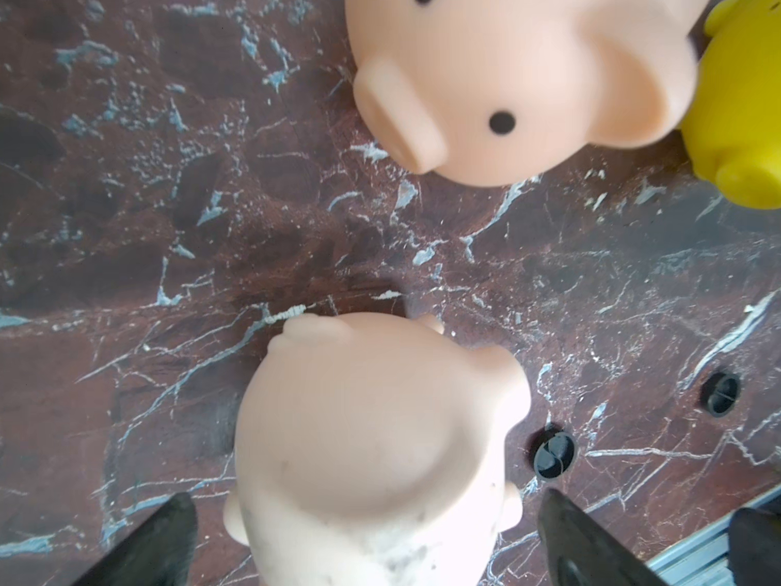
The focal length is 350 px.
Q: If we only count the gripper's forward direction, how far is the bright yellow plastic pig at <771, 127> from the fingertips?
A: 11.2 cm.
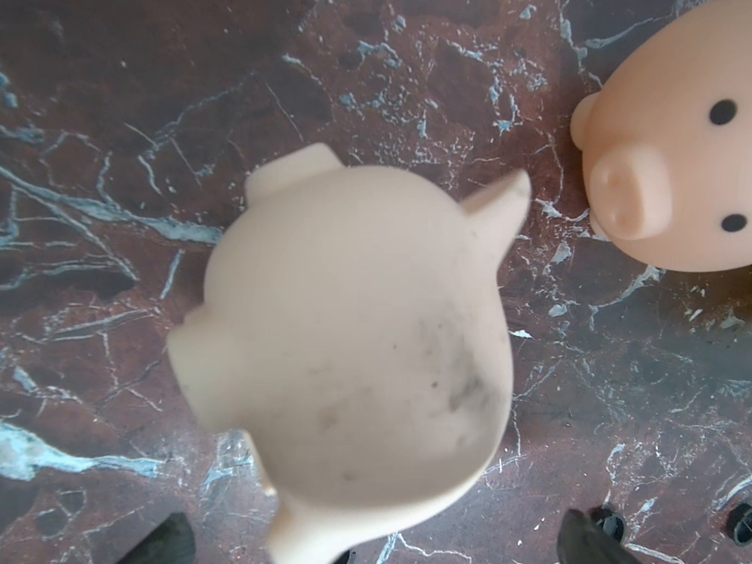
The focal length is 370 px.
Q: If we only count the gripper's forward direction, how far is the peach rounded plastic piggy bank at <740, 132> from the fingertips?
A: 7.4 cm.
